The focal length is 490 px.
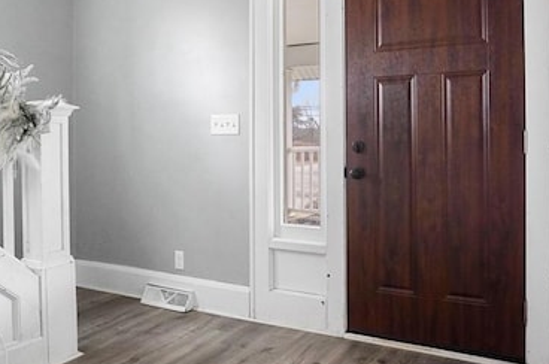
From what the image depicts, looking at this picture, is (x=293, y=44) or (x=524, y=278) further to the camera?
(x=293, y=44)

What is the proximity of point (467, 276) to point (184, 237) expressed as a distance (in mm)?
1836

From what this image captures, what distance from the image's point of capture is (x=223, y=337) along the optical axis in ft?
9.35

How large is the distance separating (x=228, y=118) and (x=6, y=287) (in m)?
1.44

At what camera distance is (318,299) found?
112 inches

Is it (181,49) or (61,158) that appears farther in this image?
(181,49)

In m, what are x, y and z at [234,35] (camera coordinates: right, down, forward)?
(-0.24, -0.92, 3.04)

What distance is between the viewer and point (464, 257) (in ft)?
7.86

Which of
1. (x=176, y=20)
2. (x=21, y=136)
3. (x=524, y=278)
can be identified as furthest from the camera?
(x=176, y=20)

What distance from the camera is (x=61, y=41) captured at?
12.4 ft

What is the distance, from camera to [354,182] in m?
2.69

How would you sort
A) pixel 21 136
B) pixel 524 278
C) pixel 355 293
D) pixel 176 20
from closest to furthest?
1. pixel 21 136
2. pixel 524 278
3. pixel 355 293
4. pixel 176 20

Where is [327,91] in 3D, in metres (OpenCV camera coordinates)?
(0.30, -0.51, 2.71)

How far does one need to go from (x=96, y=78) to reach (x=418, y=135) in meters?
2.49

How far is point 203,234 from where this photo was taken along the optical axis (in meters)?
3.31

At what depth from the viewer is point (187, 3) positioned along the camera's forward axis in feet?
10.6

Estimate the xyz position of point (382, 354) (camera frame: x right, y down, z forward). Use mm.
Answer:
(552, 861, 2538)

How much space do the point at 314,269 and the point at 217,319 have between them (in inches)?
27.6

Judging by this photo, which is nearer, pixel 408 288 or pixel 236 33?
pixel 408 288

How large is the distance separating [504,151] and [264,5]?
1.61m

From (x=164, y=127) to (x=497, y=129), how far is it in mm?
2164

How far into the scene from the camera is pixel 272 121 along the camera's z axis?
2925 mm

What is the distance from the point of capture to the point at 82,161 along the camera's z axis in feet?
12.7
